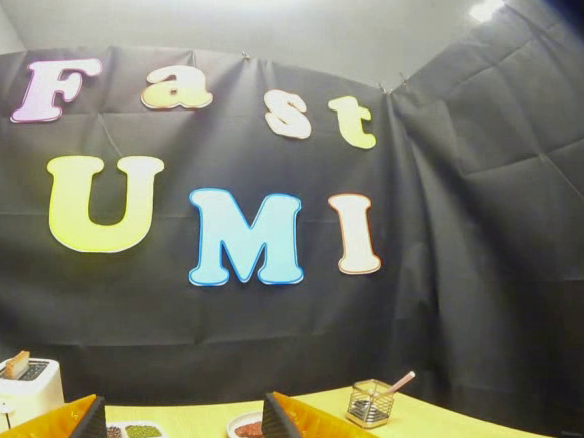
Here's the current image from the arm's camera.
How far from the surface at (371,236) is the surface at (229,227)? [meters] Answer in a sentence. The estimated distance from the surface at (371,236) to the surface at (229,227) is 0.494m.
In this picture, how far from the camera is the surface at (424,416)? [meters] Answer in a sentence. Looking through the camera, the surface at (424,416) is about 0.590m away.
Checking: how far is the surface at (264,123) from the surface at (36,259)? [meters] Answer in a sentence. Between the surface at (264,123) and the surface at (36,259), the distance is 0.802m.
